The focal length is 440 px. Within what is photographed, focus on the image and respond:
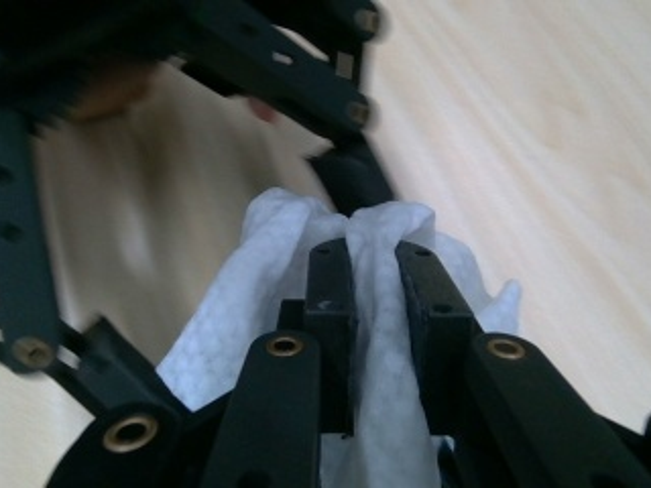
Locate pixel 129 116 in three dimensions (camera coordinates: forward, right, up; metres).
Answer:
(0.163, -0.073, 0.047)

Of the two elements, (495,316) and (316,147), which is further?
(316,147)

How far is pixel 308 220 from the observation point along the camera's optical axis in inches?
3.39

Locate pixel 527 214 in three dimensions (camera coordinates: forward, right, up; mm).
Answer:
(157, 72, 10)

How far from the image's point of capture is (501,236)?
15.3cm

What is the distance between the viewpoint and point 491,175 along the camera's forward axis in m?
0.16

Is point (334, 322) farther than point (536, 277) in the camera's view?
No

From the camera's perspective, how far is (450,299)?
0.228 ft

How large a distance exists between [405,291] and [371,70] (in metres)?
0.13

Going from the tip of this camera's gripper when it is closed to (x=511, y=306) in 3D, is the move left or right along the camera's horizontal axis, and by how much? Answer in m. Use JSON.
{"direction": "right", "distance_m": 0.030}

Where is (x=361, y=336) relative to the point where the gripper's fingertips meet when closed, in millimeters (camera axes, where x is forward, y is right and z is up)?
(-36, -3, -10)

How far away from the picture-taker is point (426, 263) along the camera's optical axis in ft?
0.26

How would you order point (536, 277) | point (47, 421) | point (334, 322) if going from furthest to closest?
1. point (536, 277)
2. point (47, 421)
3. point (334, 322)

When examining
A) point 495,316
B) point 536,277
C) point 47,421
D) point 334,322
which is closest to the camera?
point 334,322

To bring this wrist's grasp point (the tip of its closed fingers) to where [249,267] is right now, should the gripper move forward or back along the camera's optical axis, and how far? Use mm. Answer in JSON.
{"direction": "back", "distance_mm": 37}

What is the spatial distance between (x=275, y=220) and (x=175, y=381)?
0.03 meters

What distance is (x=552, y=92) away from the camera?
0.18 meters

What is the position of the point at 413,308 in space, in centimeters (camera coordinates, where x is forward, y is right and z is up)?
(7.2, 1.4, -1.0)

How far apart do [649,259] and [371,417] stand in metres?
0.14

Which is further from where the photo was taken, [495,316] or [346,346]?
[495,316]

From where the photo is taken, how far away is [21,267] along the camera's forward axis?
79 mm

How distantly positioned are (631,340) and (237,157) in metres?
0.14

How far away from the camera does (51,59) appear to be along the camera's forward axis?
7.7 cm

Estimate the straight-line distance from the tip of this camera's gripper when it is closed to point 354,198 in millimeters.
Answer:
23

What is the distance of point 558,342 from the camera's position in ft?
0.45

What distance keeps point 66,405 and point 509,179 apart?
161 millimetres

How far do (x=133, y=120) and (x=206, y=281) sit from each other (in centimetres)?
7.0
